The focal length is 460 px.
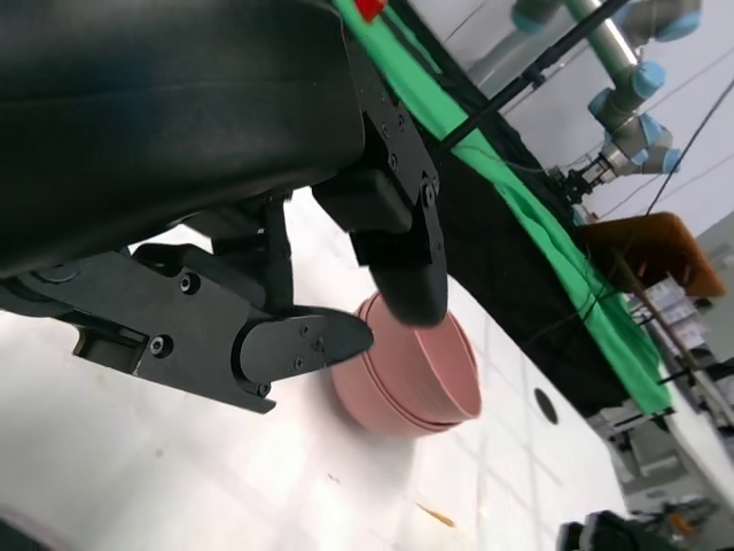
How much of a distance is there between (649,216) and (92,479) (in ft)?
3.797

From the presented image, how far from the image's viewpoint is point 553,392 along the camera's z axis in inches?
29.48

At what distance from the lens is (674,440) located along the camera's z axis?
1151 mm

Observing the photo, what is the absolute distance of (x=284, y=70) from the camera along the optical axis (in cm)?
7.4

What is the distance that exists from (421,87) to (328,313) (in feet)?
2.650

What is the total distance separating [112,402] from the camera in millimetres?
230

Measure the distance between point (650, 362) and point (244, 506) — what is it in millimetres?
1125

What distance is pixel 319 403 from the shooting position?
0.338m

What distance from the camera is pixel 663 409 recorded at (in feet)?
3.318

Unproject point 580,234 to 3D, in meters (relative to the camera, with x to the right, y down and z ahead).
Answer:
(0.575, -0.113, 1.255)

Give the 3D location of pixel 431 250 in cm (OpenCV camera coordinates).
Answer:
(1.8, -0.8, 14.2)

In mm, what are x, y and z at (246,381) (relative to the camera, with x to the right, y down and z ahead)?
(-30, 25, 107)

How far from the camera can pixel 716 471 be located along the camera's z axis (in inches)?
46.90

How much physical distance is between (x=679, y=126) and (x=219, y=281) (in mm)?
2315

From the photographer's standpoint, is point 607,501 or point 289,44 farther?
point 607,501

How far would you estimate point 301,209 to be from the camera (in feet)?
1.568

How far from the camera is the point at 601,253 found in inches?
46.46

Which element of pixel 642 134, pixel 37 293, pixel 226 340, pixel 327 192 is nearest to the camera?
pixel 37 293

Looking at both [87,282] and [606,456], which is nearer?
[87,282]

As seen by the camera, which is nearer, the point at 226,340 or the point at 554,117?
the point at 226,340

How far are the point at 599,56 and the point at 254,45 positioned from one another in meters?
1.326

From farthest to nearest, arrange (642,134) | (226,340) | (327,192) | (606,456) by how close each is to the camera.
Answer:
(642,134) > (606,456) > (327,192) > (226,340)

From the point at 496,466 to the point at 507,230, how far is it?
0.533 metres
